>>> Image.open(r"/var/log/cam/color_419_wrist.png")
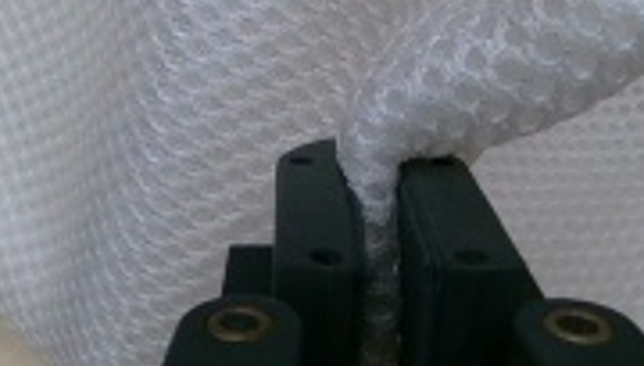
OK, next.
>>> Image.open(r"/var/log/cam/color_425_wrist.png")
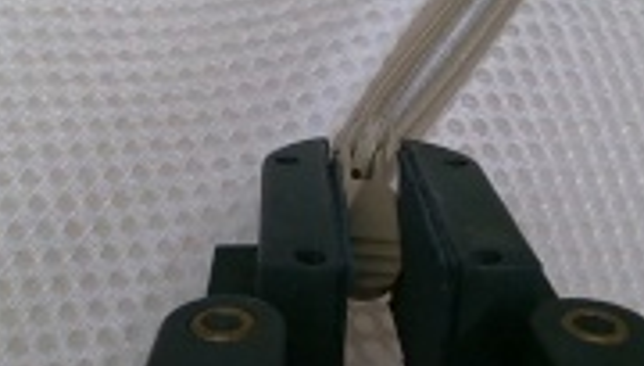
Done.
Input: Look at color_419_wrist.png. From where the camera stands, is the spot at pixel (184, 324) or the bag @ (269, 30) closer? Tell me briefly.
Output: The spot at pixel (184, 324) is closer.
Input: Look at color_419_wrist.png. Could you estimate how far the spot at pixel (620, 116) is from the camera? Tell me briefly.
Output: It's 16.9 cm away.
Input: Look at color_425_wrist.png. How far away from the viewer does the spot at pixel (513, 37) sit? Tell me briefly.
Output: About 14.5 cm from the camera.
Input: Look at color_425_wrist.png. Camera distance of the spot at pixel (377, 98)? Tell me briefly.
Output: Around 12.7 cm.
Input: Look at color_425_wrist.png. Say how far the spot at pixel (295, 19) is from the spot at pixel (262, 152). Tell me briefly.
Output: They're about 2.9 cm apart.
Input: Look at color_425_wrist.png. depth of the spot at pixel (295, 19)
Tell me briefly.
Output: The camera is 14.1 cm from the spot at pixel (295, 19).
